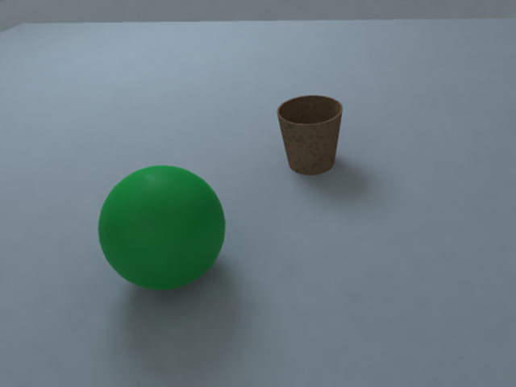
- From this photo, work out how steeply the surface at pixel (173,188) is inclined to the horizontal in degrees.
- 24 degrees
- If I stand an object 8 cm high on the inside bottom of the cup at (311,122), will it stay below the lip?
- no
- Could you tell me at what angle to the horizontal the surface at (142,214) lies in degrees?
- 36 degrees
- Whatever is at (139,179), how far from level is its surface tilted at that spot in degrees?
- 9 degrees
